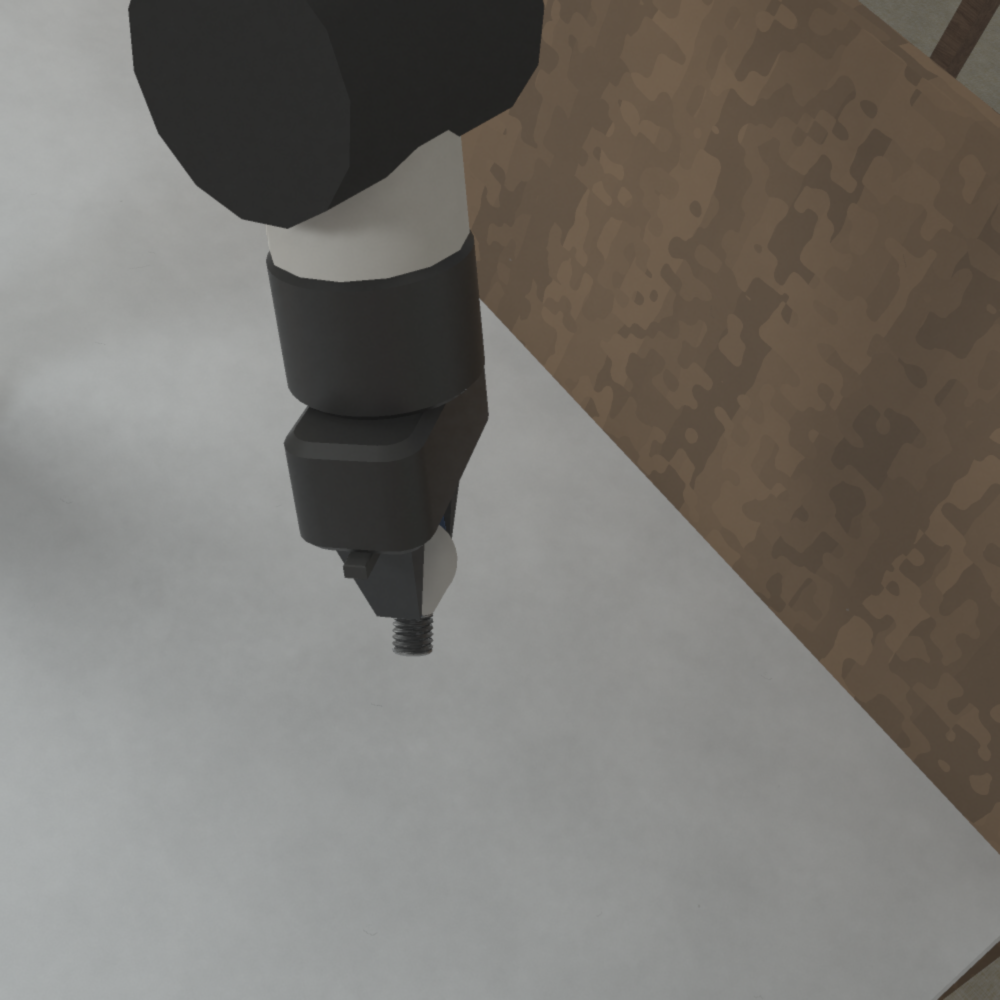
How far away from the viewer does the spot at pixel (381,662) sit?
81.3 centimeters
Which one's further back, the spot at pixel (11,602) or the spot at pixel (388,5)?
the spot at pixel (11,602)
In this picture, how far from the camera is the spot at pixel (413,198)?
46.3 centimeters
